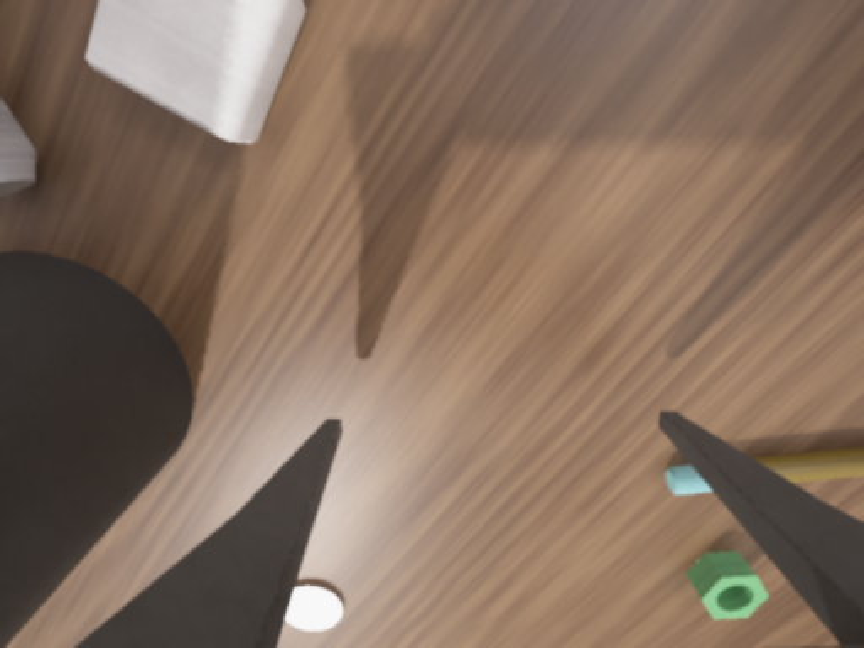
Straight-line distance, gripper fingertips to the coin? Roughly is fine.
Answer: 4 in
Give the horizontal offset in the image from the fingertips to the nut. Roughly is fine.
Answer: 3 in to the right
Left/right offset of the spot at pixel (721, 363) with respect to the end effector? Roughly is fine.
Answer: 3 in to the right
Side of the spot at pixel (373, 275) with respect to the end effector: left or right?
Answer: left
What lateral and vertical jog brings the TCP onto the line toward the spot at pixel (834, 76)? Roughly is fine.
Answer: 3 in to the right / 3 in up
